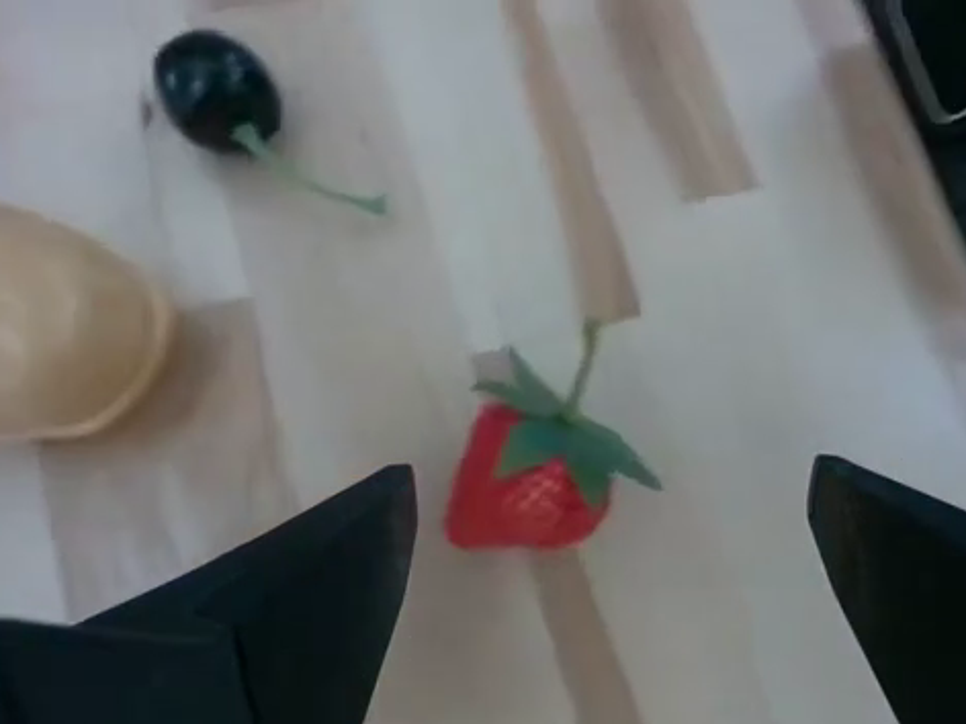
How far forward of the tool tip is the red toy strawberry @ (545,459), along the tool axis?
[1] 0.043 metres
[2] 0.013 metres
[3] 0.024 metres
2
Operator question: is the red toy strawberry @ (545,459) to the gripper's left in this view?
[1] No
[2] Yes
2
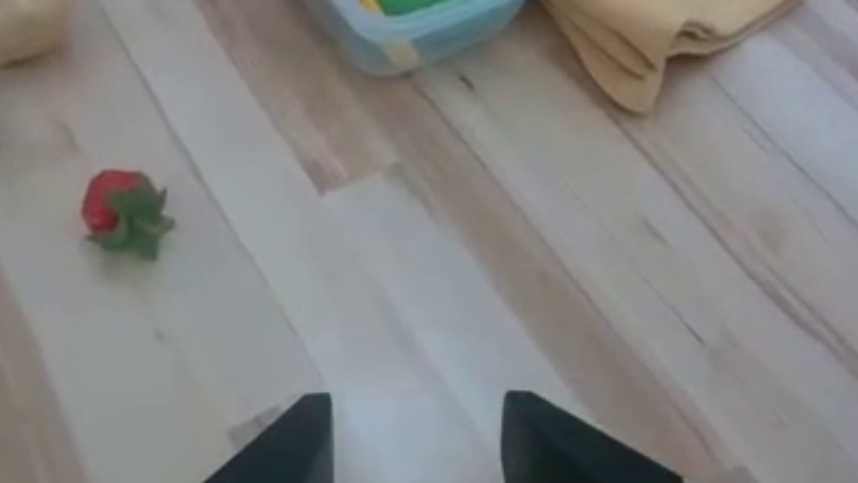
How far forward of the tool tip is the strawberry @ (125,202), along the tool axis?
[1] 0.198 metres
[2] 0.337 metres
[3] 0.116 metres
1
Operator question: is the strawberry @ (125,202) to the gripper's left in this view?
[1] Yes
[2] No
1
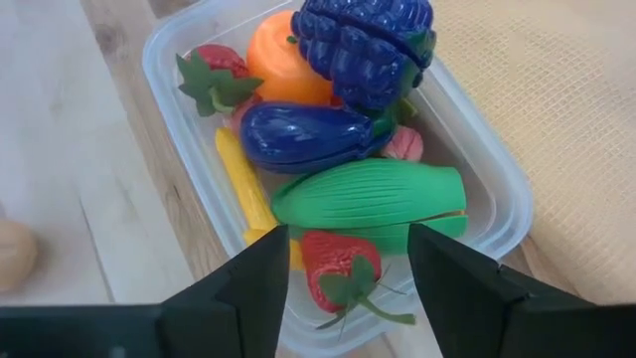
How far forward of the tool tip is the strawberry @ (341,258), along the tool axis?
0.010 metres
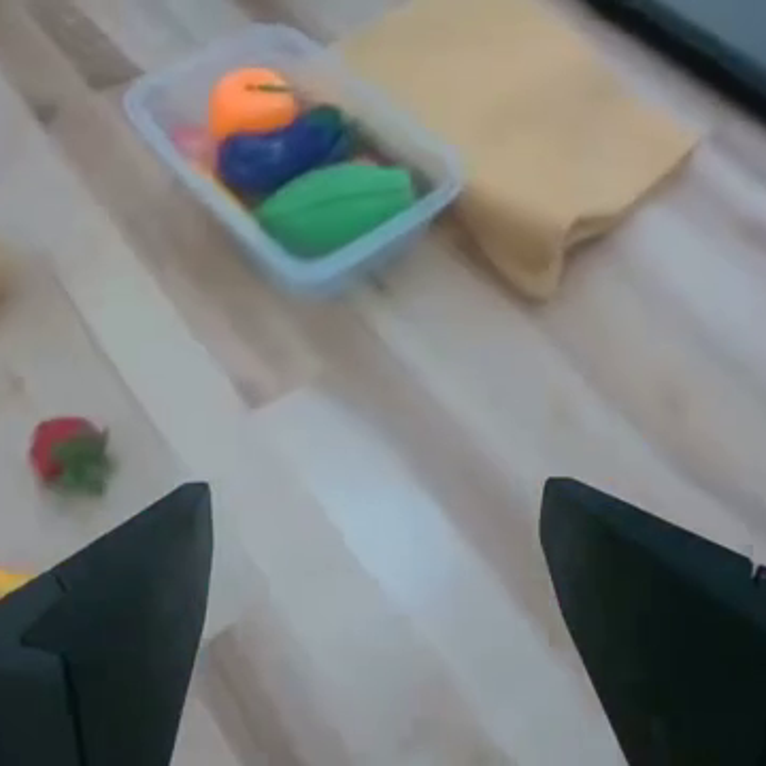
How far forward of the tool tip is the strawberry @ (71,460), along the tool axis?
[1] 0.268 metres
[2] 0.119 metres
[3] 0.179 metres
3
